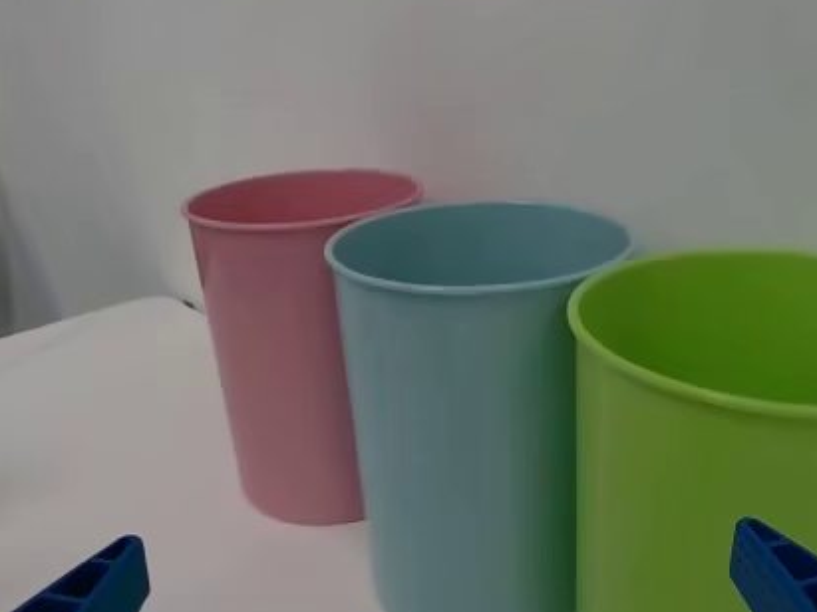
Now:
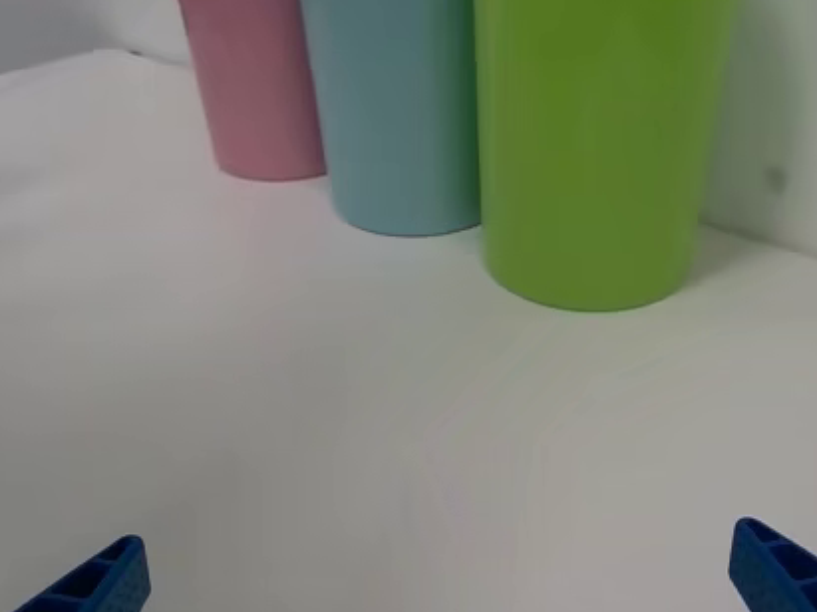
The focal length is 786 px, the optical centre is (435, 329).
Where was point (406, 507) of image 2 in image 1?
out of view
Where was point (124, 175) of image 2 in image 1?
[130, 499]
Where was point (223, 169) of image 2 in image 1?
[249, 500]
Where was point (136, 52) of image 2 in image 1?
[187, 303]
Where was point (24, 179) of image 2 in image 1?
[15, 495]
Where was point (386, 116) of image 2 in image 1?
[450, 512]
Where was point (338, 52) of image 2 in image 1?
[388, 426]
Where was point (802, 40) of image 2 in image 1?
out of view
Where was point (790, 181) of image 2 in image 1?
out of view
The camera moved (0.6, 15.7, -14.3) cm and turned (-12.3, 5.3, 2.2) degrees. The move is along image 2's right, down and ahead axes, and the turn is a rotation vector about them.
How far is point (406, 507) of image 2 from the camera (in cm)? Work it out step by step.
In image 1: out of view, so can't triangulate
Depth ~ 38.3 cm
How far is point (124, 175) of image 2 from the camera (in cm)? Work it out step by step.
In image 1: (130, 499)
Lens distortion: small
Without the rotation = (130, 499) rotated by (12.3, -5.3, -2.2) degrees = (55, 344)
Parallax in y = 344 - 175 = 169 px
Pixels from centre = 344 - 329 = 15 px
Depth = (focal length * move down - pixels from centre * move ahead) / parallax = (786 * 15.7 - 15 * (-14.3)) / 169 = (12340.2 - (-214.5)) / 169 = 12554.7 / 169 = 74.3 cm
